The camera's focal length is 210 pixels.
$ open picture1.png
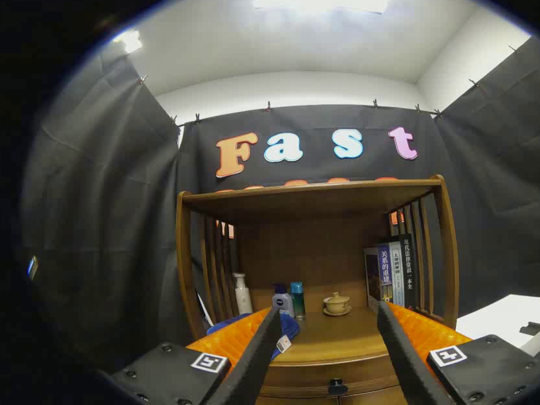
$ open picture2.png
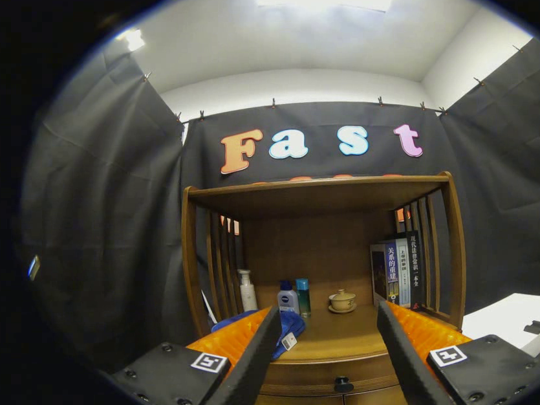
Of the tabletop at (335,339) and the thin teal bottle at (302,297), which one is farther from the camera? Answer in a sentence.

That's the thin teal bottle.

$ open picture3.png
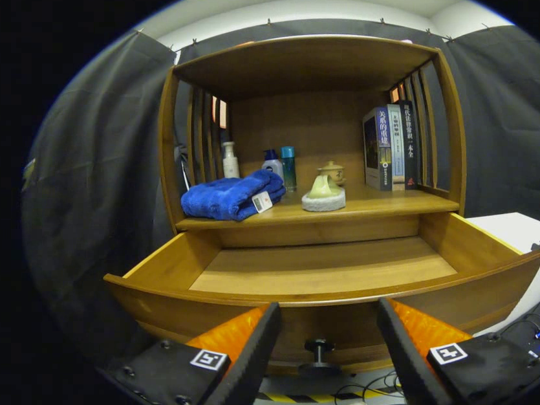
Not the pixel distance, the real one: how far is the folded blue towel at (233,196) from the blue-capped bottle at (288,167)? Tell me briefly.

Best guess: 315 mm.

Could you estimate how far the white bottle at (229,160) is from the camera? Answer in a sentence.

Its depth is about 646 mm.

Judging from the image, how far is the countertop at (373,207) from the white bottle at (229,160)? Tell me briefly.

Best guess: 464 mm.

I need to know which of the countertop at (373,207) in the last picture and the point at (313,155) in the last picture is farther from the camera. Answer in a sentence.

That's the point at (313,155) in the last picture.

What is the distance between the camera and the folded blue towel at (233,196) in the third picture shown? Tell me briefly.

359 mm from the camera.

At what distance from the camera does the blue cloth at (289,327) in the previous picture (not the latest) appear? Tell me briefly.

399 mm.

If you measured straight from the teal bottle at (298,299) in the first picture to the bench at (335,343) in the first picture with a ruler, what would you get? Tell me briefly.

Best guess: 237 mm.

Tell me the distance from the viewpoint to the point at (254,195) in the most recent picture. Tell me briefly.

Close to 406 mm.

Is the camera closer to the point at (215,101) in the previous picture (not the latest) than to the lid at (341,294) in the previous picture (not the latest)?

no

